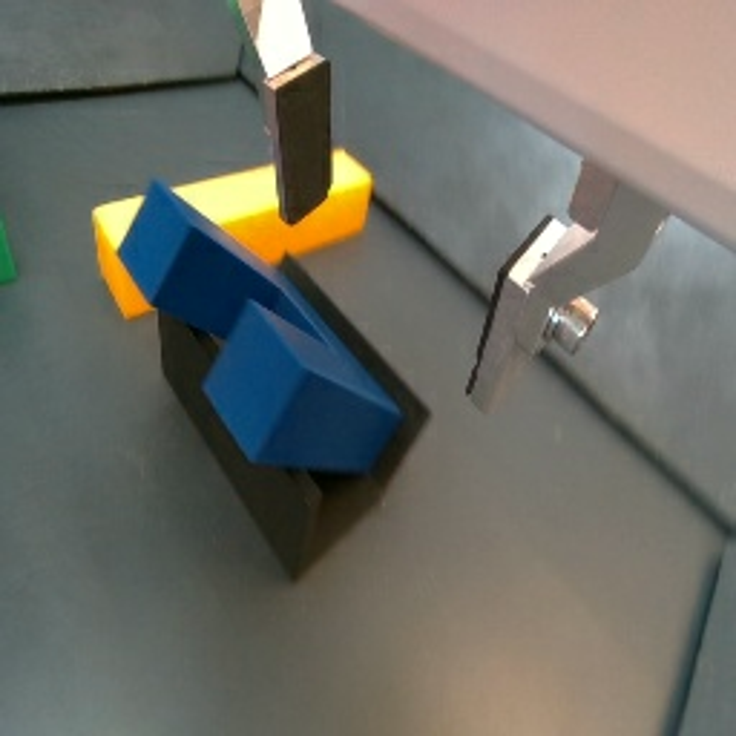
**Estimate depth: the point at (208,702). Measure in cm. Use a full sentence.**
The camera sees the point at (208,702) at a depth of 17.0 cm.

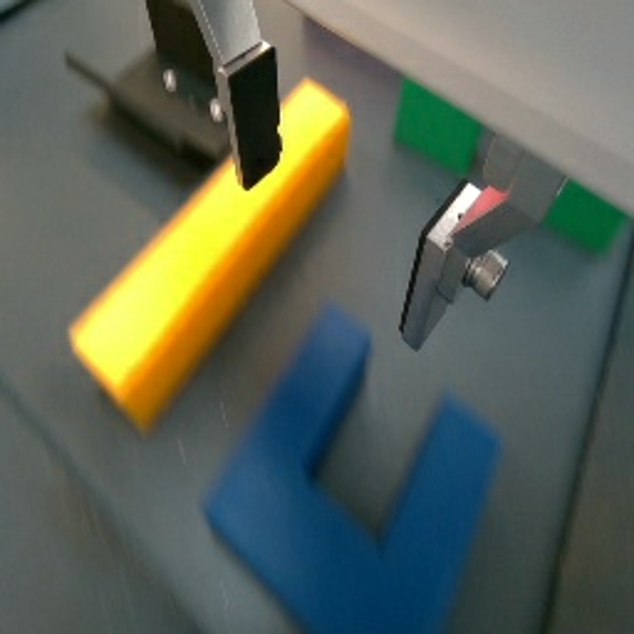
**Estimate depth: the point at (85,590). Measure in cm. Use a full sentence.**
The camera sees the point at (85,590) at a depth of 15.7 cm.

